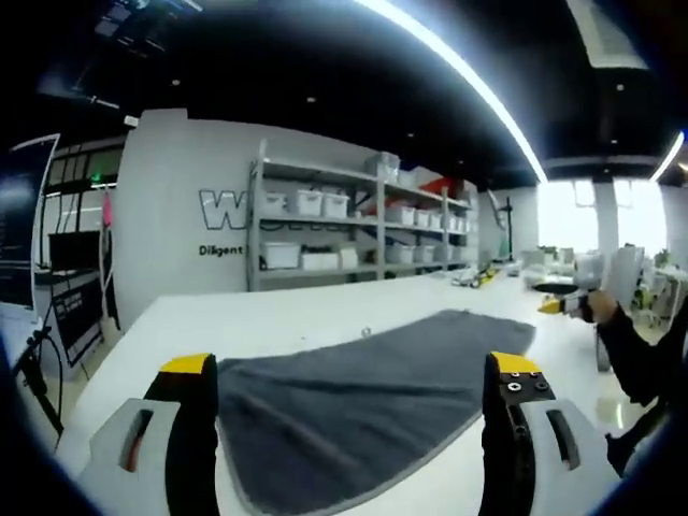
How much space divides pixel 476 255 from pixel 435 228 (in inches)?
76.66

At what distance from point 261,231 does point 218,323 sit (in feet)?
7.272

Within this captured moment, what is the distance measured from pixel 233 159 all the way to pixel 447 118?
2.934 metres

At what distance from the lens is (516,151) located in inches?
125.36

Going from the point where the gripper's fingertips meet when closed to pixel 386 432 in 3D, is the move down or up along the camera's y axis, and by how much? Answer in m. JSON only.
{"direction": "down", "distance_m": 0.146}

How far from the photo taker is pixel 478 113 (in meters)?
2.369

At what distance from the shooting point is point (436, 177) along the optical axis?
4610mm

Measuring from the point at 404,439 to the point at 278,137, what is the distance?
3.223 metres

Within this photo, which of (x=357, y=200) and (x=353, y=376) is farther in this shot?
(x=357, y=200)

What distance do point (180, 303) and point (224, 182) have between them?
6.926 ft

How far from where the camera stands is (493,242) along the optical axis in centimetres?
484.7

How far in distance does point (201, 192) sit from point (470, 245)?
502.4 cm

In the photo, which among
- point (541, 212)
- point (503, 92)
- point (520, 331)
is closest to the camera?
point (520, 331)

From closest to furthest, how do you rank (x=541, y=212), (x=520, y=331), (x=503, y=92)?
(x=520, y=331)
(x=503, y=92)
(x=541, y=212)

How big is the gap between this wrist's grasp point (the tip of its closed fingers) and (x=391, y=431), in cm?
17.0

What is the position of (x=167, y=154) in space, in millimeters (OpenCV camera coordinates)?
(-2108, -1192, 1833)

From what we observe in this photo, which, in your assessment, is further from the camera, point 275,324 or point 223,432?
point 275,324

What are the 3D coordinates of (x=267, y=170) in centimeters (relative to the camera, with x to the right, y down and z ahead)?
(-88.5, -94.1, 226.5)

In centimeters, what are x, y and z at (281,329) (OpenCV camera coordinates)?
(-17.5, 19.0, 55.8)

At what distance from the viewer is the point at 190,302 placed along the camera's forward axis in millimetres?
728

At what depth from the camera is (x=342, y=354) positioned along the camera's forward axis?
425mm

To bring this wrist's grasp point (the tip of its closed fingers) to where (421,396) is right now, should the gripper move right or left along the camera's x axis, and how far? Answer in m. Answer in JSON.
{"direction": "right", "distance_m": 0.104}

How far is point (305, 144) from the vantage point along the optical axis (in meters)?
2.881

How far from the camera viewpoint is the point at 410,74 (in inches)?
72.70

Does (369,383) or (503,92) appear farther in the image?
(503,92)

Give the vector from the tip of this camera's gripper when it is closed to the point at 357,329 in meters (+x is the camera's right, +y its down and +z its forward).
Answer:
(0.026, 0.138, 0.449)

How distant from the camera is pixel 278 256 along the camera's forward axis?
2.374m
